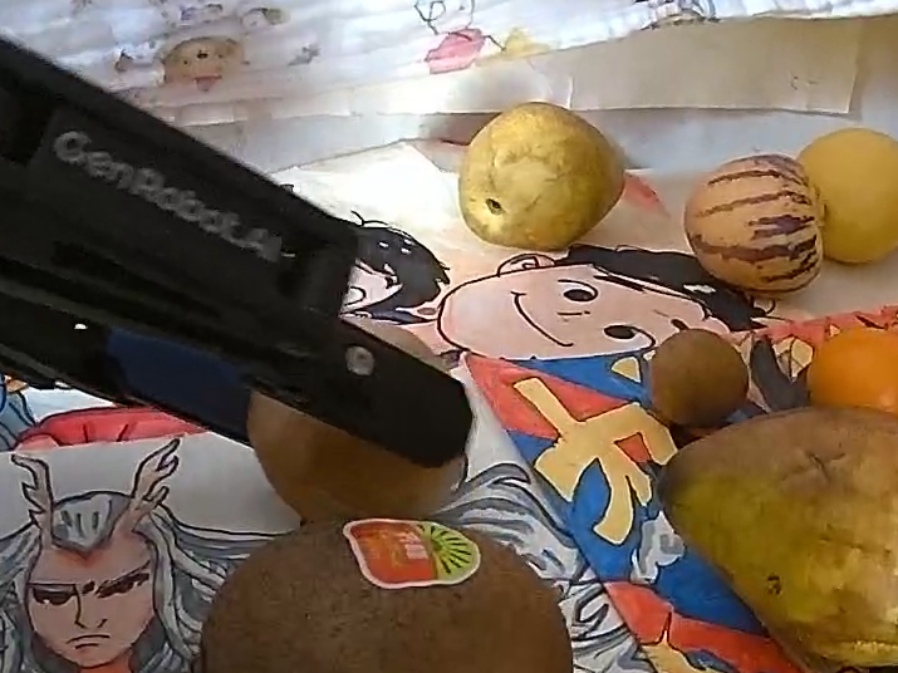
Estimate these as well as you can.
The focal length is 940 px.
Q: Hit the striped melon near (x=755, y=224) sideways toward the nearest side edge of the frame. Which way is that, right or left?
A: right
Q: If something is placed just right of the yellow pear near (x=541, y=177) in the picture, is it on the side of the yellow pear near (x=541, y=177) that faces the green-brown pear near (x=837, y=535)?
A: yes
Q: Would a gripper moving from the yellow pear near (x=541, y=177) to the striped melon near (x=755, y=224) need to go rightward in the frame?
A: yes
